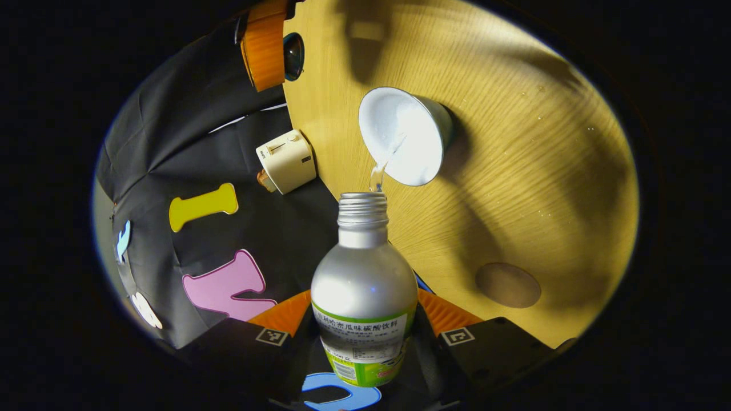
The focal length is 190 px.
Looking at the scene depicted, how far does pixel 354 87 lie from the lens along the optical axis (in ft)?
0.599

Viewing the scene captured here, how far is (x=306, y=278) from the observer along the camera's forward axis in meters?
0.460

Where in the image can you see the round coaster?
(507, 283)

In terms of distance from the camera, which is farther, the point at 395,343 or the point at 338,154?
the point at 338,154

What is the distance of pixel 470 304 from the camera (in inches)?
8.82

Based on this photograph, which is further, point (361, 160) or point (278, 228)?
point (278, 228)

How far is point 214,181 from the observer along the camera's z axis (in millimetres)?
571

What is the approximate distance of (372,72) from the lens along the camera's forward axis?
0.140 metres

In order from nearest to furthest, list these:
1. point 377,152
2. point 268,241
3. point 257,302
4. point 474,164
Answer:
point 474,164
point 377,152
point 257,302
point 268,241

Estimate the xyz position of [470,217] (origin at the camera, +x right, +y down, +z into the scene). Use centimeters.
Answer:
(10.1, 1.0, 15.3)

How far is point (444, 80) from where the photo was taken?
9.0 cm

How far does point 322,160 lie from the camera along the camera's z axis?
51.9 cm

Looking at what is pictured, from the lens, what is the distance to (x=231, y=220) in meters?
0.491

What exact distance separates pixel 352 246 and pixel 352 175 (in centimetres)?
30.5

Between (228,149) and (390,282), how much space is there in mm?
818

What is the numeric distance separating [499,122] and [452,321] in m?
0.140

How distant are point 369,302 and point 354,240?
1.39 inches

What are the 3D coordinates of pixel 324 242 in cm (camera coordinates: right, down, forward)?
(-12.2, 11.9, 53.7)
